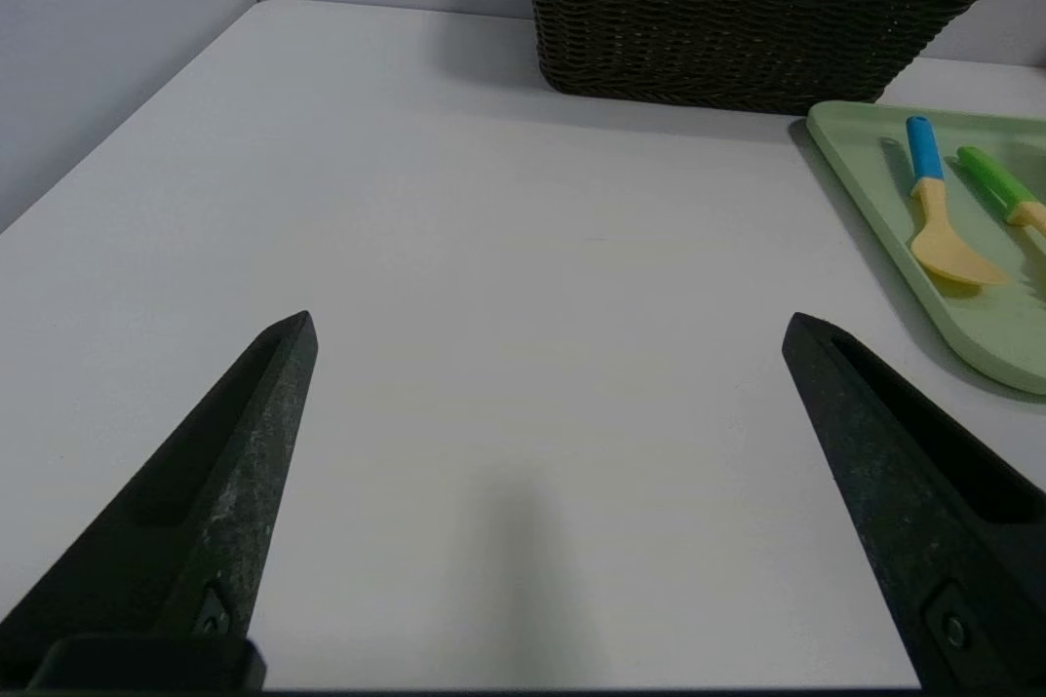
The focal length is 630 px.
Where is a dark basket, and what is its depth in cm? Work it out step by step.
Position in the image: (736, 55)
Edge pixels: (539, 57), (914, 57)
Apparent span = 914 - 539 = 375 px
Real span ~ 23.8 cm
Distance = focal length * real span / apparent span = 630 * 23.8 / 375 = 40.0 cm
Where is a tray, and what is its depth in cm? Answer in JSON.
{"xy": [1013, 328], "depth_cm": 29.2}
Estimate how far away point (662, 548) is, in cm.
20.5
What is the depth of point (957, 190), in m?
0.38
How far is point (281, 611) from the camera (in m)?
0.18
